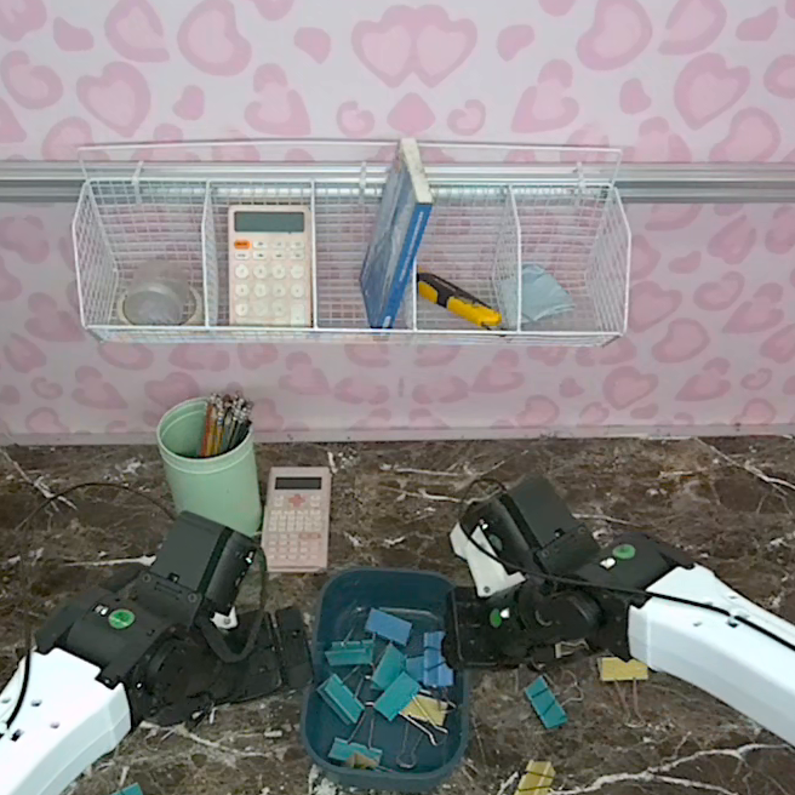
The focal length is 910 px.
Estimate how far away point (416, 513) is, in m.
1.150
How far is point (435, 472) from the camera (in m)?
1.202
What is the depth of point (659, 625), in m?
0.581
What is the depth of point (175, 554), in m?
0.618
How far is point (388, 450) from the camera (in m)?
1.225
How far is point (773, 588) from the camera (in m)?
1.071
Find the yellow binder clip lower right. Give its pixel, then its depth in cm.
(538, 775), 91.4 cm
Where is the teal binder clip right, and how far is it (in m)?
(552, 710), 0.959 m
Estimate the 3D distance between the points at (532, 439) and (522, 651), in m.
0.549
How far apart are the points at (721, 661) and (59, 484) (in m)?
0.892
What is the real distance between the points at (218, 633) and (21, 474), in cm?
64.2
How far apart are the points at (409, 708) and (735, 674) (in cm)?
46.2
